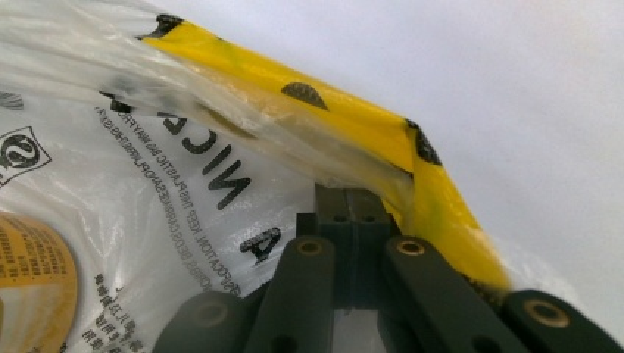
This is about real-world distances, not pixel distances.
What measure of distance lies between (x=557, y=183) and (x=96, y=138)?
0.536 feet

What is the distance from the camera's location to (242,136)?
0.354 ft

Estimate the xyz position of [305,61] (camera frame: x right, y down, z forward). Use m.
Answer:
(-0.003, -0.048, 0.133)

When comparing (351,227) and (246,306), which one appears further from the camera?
(351,227)

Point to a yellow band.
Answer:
[353, 116]

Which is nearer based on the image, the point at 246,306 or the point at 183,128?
the point at 246,306

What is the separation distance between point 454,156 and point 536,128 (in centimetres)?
3.5

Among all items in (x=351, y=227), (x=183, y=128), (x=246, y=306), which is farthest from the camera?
(x=183, y=128)

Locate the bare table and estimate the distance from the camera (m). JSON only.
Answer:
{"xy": [515, 111], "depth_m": 0.125}

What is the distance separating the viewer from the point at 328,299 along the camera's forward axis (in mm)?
57

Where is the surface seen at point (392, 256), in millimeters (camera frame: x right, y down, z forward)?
(17, 17, 68)

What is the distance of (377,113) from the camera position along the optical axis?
98 mm

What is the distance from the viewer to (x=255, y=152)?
10.9 cm

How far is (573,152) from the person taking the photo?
0.119 m

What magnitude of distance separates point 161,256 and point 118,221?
17 mm

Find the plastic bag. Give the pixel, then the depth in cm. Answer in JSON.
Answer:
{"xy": [146, 183], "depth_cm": 11.2}

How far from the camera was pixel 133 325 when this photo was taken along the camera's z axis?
0.102m

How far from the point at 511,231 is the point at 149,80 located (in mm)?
138

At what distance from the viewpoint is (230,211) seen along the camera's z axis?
0.107 meters

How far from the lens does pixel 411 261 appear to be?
6.7 cm
